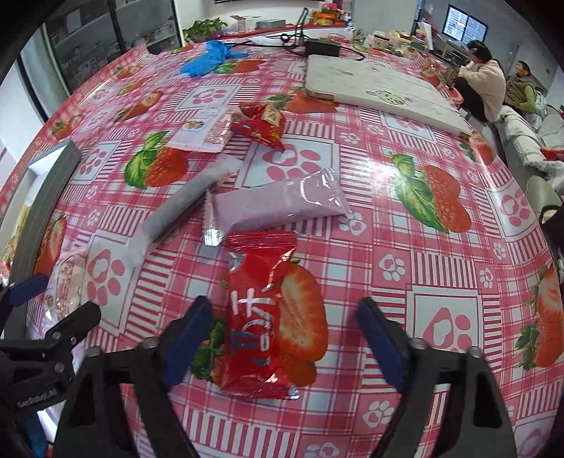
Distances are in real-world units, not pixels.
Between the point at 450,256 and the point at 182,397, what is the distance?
0.20 metres

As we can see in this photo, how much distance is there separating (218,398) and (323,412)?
0.06 metres

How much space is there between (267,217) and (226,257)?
0.04 meters

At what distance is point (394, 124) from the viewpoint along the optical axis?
7.79 inches

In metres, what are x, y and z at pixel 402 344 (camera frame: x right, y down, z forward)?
(0.045, 0.039, 0.068)

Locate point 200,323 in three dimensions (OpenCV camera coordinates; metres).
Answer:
(-0.040, 0.039, 0.092)

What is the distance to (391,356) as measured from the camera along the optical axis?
0.07 meters

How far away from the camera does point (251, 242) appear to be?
0.392 ft

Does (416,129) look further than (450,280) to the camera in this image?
Yes

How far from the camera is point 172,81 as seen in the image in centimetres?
25.9

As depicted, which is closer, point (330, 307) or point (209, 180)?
point (330, 307)

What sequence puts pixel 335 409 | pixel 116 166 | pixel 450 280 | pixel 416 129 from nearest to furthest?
pixel 335 409
pixel 450 280
pixel 116 166
pixel 416 129

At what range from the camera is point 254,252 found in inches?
4.52

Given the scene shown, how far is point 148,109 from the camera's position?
0.727 feet

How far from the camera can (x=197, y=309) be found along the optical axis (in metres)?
0.09

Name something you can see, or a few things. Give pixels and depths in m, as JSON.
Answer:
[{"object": "red snack packet", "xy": [259, 317], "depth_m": 0.095}, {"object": "lilac packet", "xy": [279, 206], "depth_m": 0.130}]

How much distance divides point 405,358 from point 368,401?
0.06m

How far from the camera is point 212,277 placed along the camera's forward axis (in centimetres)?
12.5
